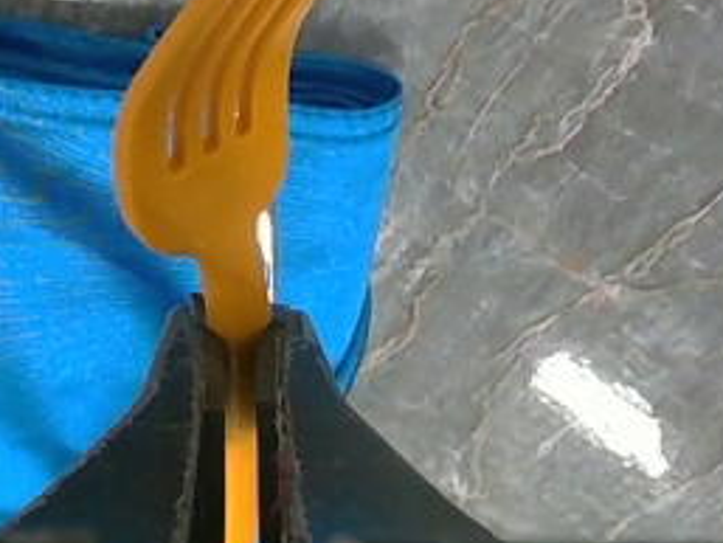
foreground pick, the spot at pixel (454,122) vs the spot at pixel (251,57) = the spot at pixel (251,57)
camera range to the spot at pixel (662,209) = 10.0 inches
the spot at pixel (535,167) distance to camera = 9.6 inches
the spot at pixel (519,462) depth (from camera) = 11.5 inches
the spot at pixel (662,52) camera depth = 9.2 inches
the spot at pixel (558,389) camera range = 11.0 inches
